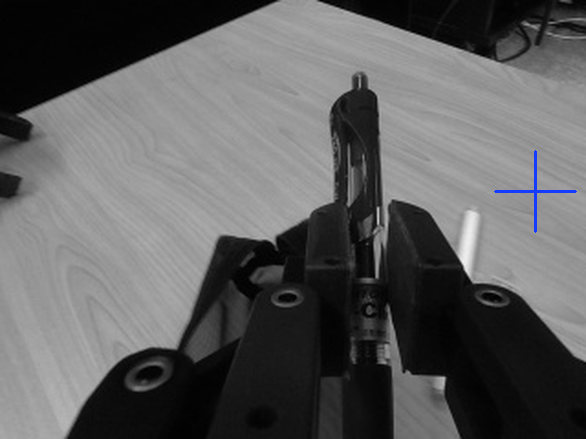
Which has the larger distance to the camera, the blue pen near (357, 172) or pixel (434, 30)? pixel (434, 30)
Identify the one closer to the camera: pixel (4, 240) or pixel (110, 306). pixel (110, 306)
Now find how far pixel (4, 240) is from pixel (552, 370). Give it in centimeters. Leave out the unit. 41.9
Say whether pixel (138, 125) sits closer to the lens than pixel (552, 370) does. no
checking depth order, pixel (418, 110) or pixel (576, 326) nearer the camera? pixel (576, 326)
